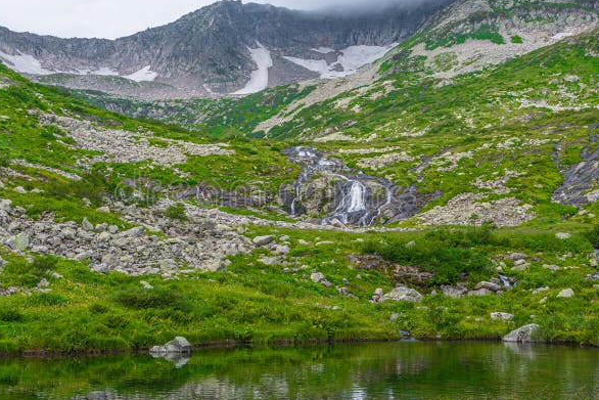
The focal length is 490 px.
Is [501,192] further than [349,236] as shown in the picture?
Yes

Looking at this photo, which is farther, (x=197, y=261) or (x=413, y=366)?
(x=197, y=261)

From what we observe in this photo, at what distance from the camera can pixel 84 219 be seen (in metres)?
35.1

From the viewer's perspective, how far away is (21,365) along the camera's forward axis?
62.2 feet

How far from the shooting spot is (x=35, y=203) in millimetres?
35552

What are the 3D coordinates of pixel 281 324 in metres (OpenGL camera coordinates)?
(-1.04, -6.99, -27.85)

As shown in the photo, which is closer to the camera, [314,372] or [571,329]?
[314,372]

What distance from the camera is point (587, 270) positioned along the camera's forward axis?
38.6 metres

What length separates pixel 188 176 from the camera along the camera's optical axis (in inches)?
2988

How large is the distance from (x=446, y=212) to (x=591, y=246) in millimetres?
25535

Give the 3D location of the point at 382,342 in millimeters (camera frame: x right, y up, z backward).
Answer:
(4592, -7887, -28008)

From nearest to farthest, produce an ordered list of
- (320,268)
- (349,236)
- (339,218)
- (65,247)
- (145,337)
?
(145,337), (65,247), (320,268), (349,236), (339,218)

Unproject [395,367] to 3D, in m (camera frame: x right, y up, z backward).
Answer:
(3.90, -6.89, -20.81)

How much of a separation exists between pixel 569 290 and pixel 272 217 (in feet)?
124

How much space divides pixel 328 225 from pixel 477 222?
59.6 ft

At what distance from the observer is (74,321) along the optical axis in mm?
22596

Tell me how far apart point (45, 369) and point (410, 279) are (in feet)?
87.1

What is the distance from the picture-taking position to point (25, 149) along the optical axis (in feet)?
195

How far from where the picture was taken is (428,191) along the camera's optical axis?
77877mm

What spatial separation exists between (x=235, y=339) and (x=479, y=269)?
69.5 ft

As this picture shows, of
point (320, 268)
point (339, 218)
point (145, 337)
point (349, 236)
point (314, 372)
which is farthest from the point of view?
point (339, 218)

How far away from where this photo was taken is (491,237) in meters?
44.1

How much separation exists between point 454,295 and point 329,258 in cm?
953
